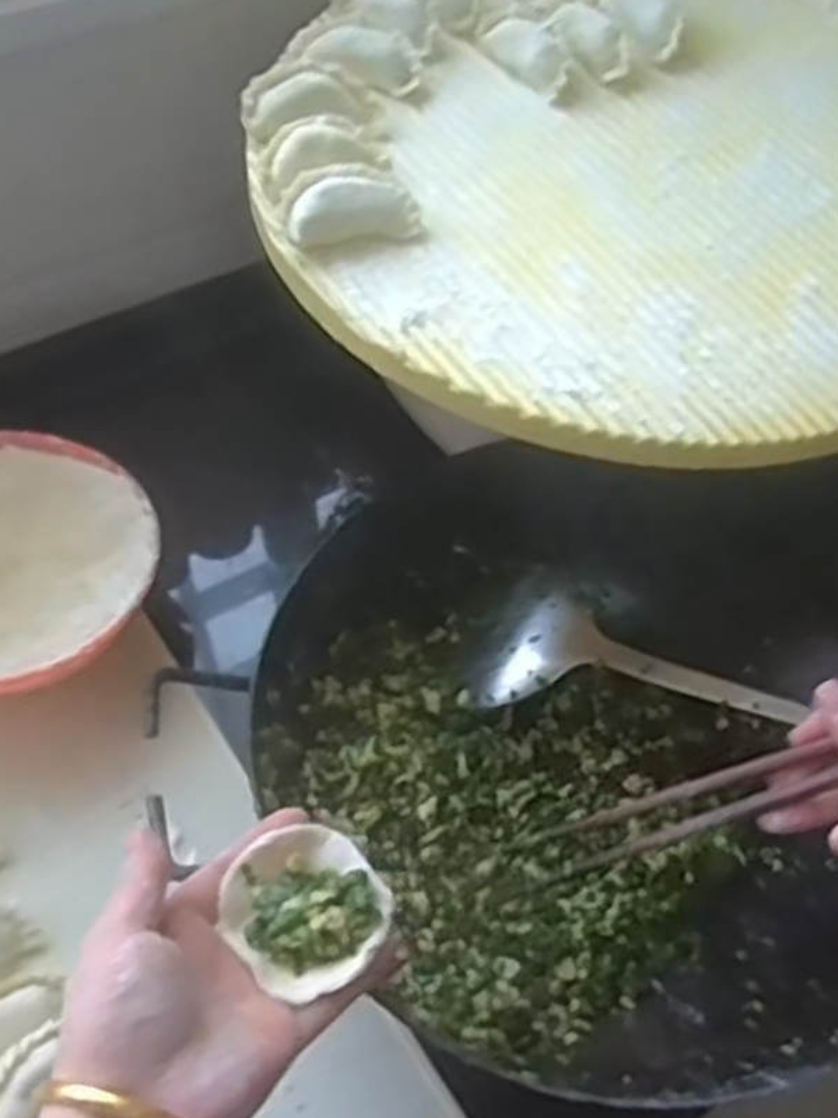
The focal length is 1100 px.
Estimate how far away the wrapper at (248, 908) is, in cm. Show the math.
Edges: (252, 841), (358, 978)
Physical span ≈ 6.5 cm
Span in pixels = √((358 - 252)² + (978 - 841)²) = 173 px
Depth = focal length · physical span / span in pixels = 1100 · 6.5 / 173 = 41.3 cm
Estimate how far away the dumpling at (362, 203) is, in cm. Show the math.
Edges: (285, 223), (419, 211)
Physical span ≈ 6.2 cm
Span in pixels = √((419 - 285)² + (223 - 211)²) = 135 px
Depth = focal length · physical span / span in pixels = 1100 · 6.2 / 135 = 50.5 cm
